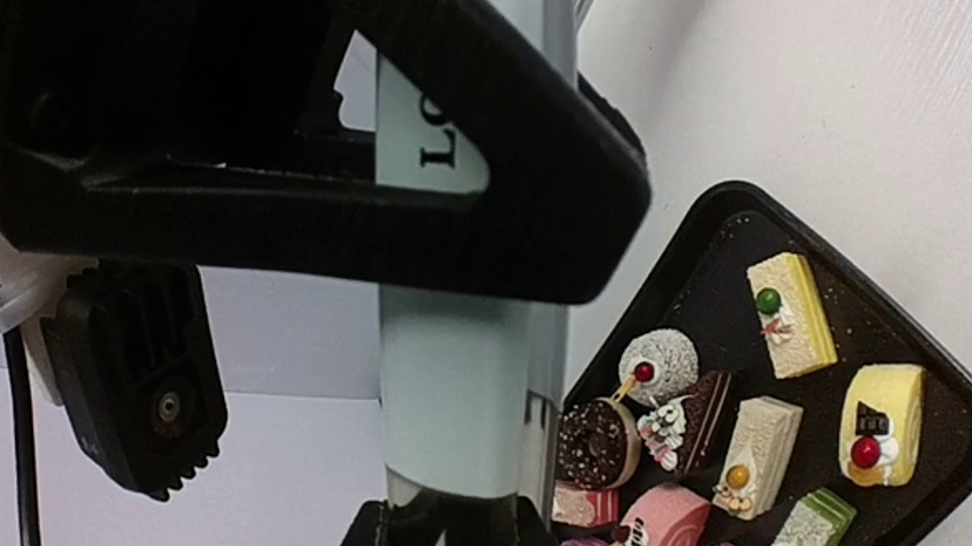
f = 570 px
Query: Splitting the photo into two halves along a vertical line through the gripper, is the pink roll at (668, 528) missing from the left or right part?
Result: Left.
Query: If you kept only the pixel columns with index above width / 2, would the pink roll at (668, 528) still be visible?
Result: Yes.
